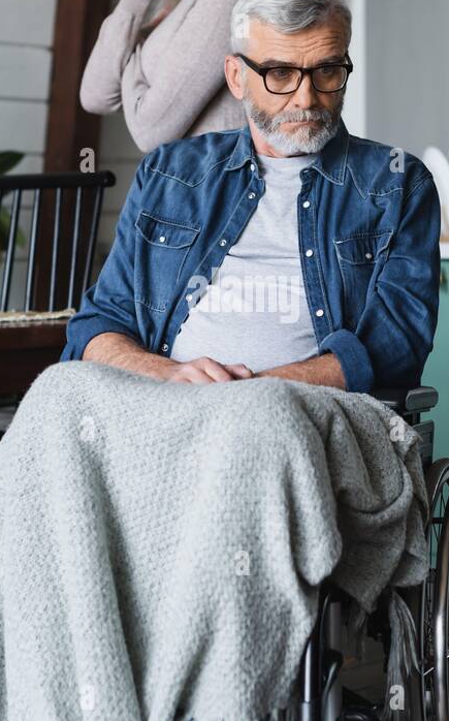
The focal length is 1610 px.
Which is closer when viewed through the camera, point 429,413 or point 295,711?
point 295,711

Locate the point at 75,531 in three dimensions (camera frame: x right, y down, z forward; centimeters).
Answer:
(-18, 21, 195)

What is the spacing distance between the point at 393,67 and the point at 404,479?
3615 mm

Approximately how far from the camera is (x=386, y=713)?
2.13 metres

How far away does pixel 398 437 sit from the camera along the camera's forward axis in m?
2.14

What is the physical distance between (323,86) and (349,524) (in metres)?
0.68

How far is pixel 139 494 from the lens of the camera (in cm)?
197

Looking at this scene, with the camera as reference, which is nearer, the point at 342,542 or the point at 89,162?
the point at 342,542

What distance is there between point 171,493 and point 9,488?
0.71 feet

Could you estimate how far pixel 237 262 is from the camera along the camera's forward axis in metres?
2.41

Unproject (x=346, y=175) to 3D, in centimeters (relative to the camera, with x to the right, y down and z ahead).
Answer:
(18, -28, 242)

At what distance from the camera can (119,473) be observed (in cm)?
199

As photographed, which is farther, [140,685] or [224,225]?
[224,225]

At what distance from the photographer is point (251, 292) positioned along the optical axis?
7.80 feet

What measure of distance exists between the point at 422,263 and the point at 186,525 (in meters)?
0.63

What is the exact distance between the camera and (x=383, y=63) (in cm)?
547

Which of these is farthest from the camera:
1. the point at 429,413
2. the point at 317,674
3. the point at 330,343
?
the point at 429,413

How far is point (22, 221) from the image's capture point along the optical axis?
15.3 ft

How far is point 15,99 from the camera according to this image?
4.59 metres

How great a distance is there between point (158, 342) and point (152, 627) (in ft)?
1.89

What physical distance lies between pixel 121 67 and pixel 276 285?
2.69ft

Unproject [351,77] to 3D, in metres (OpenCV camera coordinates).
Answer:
(0.43, -0.95, 5.40)

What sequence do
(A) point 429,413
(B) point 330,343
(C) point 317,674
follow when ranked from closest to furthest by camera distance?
(C) point 317,674 < (B) point 330,343 < (A) point 429,413
